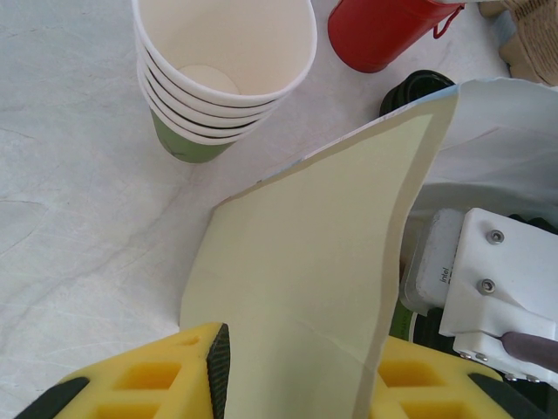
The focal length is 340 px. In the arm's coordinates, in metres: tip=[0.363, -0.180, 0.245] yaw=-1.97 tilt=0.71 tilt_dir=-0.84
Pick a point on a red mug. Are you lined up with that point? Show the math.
Red mug: at (384, 30)
Where the gripper would land if lowered vertically: (276, 340)
Gap right in the image: about 0.172 m
Gap up in the image: about 0.249 m
Image right, in the arm's axes = (cos(yaw), sin(yaw)) = (cos(-1.97), sin(-1.97)) = (-0.389, -0.921)
Image up, in the arm's axes = (-sin(yaw), cos(yaw)) = (0.921, -0.389)
Move = gap right * image right + gap up * image up = 0.172 * (-0.389, -0.921) + 0.249 * (0.921, -0.389) = (0.162, -0.255) m
Goal = tip + move = (0.363, -0.180) + (0.162, -0.255) = (0.525, -0.435) m
Length of the move = sqrt(0.162^2 + (-0.255)^2) = 0.302 m
Lined up (within 0.02 m)? 0.302 >= 0.02, so no
